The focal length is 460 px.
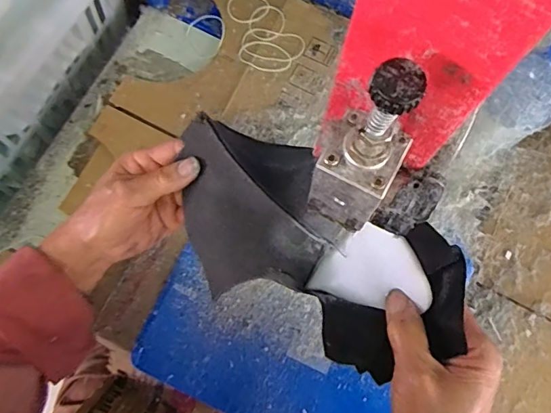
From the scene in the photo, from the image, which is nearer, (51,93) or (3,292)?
(3,292)

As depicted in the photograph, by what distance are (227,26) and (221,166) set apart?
298 mm

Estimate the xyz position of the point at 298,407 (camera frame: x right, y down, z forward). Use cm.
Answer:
(2.4, 20.6, 47.2)

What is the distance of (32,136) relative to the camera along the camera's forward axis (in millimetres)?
576

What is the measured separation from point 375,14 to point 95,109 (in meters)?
0.488

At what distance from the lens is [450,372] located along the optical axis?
0.947 feet

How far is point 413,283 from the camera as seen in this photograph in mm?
323

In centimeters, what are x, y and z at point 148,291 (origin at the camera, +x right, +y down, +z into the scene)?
(-13.8, 9.3, 50.5)

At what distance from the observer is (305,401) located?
0.473 m

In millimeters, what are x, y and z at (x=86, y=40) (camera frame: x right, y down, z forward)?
(-241, -212, 590)

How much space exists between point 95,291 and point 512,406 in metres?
0.455

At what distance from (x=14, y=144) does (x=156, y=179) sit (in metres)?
0.286

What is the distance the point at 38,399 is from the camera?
1.295 ft

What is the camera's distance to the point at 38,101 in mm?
562

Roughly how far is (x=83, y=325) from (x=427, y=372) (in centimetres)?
28.4

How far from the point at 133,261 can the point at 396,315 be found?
0.309 m

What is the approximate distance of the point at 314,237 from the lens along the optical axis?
351mm

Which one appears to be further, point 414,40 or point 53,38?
point 53,38

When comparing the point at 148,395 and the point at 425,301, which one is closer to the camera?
the point at 425,301

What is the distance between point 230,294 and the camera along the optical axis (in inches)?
19.71

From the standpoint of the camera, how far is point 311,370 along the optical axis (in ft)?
1.584

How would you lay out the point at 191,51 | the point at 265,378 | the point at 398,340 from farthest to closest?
the point at 191,51
the point at 265,378
the point at 398,340

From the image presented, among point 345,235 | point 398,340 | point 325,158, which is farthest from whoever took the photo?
point 345,235
